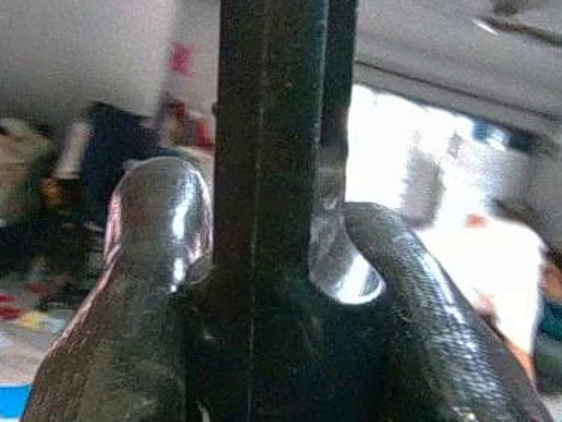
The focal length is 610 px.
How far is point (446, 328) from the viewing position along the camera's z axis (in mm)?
64

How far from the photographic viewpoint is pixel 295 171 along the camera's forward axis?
5.9 centimetres

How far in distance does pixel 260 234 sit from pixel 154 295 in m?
0.02

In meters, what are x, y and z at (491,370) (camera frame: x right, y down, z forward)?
(0.020, 0.015, 0.060)

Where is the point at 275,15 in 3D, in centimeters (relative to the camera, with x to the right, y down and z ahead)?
(-0.1, -1.9, 5.9)

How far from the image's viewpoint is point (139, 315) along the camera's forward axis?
0.06 metres

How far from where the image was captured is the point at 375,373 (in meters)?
0.07

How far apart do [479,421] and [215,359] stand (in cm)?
2.6

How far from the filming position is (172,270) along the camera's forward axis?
72 millimetres

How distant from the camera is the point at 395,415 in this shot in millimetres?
63

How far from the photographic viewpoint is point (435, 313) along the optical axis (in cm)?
6.6

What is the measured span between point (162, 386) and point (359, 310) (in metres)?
0.02

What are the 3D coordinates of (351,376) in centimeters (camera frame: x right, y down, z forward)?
(0.7, 1.7, 6.3)

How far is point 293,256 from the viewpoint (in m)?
0.06

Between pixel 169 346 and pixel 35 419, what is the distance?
0.56 inches

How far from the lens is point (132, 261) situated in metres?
0.07

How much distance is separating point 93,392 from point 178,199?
0.04 meters
